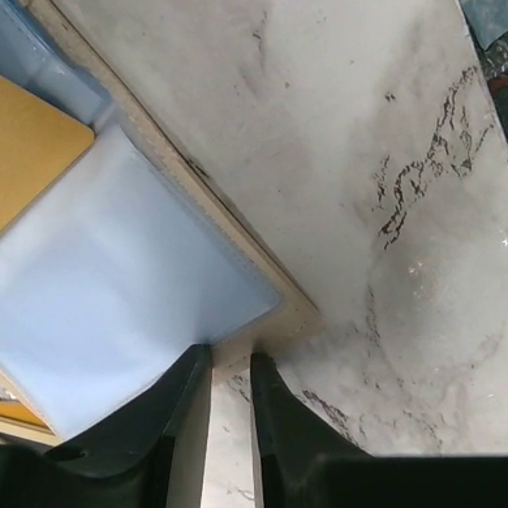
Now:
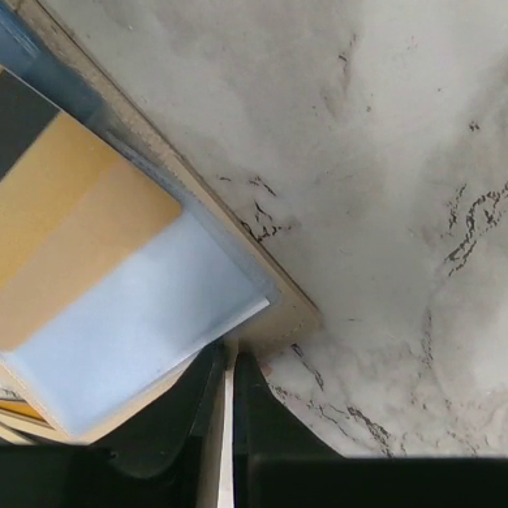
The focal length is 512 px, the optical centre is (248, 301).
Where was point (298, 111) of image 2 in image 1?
[221, 91]
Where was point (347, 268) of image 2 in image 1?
[285, 248]
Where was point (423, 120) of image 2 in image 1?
[341, 93]
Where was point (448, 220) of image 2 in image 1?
[377, 193]
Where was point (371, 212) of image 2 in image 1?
[302, 189]
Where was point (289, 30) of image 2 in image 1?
[203, 12]
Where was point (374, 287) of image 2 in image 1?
[314, 265]
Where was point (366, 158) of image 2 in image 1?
[291, 134]
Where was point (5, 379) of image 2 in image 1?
out of view
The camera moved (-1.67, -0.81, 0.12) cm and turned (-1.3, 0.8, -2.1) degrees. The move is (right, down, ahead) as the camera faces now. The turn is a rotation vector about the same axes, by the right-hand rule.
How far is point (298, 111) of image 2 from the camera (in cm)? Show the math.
Match in image 1: (221, 91)
Lens distortion: small
Without the rotation = (221, 91) rotated by (1.3, -0.8, 2.1) degrees = (222, 76)
Parallax in x = 222 - 298 = -76 px
Pixels from centre = 222 - 248 = -26 px
Depth = (focal length × move right - pixels from centre × move ahead) / parallax = (512 × (-1.67) - (-26) × 0.12) / (-76) = (-855.04 - (-3.12)) / (-76) = -851.92 / (-76) = 11.2 cm
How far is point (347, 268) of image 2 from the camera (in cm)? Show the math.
Match in image 1: (285, 248)
Lens distortion: small
Without the rotation = (285, 248) rotated by (1.3, -0.8, 2.1) degrees = (280, 238)
Parallax in x = 280 - 347 = -67 px
Pixels from centre = 280 - 248 = 32 px
Depth = (focal length × move right - pixels from centre × move ahead) / parallax = (512 × (-1.67) - 32 × 0.12) / (-67) = (-855.04 - 3.84) / (-67) = -858.88 / (-67) = 12.8 cm
